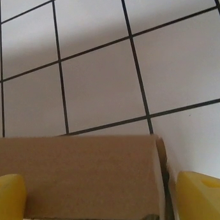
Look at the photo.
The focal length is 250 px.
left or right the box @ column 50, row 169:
Left
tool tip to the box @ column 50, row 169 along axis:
12 mm
